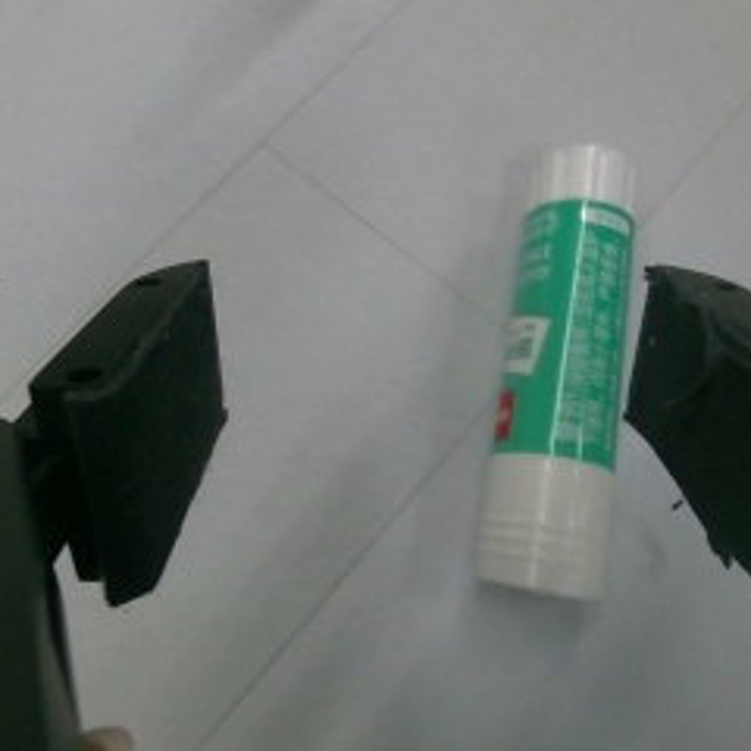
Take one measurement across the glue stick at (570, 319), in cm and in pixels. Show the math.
Actual size ~ 9.5 cm
Edges: (536, 591), (593, 144)
Size in pixels = sqrt((593 - 536)**2 + (591 - 144)**2) = 451 px
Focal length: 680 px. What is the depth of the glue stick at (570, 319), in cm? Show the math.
Depth = focal length * actual size / size in pixels = 680 * 9.5 / 451 = 14.3 cm
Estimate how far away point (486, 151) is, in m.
0.178
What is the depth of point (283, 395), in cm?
16.3
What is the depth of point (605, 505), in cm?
13.2
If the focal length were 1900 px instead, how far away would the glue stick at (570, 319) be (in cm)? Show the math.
Depth = focal length * actual size / size in pixels = 1900 * 9.5 / 451 = 40.0 cm
